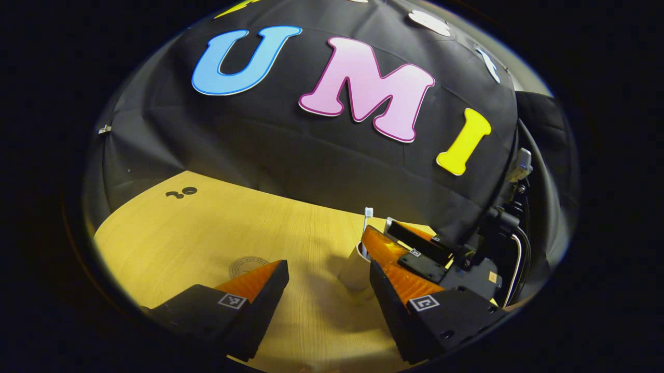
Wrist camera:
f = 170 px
Estimate the depth separation of the surface at (233,113) relative to the pale wood-grain desktop at (218,233). (in inches) Just the number.
Answer: 3.0
Tell me the distance from the camera to the surface at (420,115). (in inches) Just the number.
Answer: 15.9
What's the z-distance of the surface at (220,130) from the camera (inches)? Just the number.
Answer: 15.7
what's the real distance the surface at (420,115) to the pale wood-grain desktop at (218,233)
(in inches) Just the number.
Answer: 25.7
What's the spatial distance between the surface at (265,261) and the surface at (233,113) (inches)? Just the number.
Answer: 17.7
Guess how far the surface at (319,297) is from the lens. (in inches) Just the number.
Answer: 9.3
What is the direct line distance between the surface at (319,297) and the surface at (443,218) (inches)? Just the number.
Answer: 26.2
